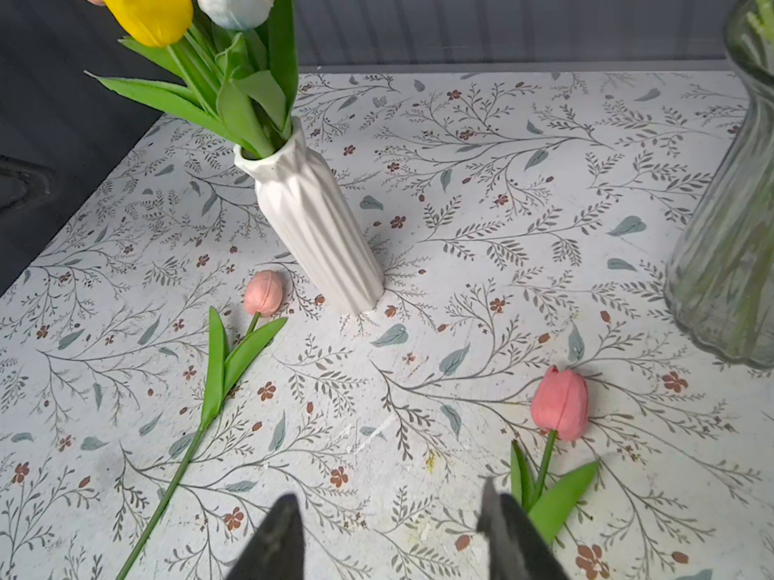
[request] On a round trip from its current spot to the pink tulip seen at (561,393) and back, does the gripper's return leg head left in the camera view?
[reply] yes
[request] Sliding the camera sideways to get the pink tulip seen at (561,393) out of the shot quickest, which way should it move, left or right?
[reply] left
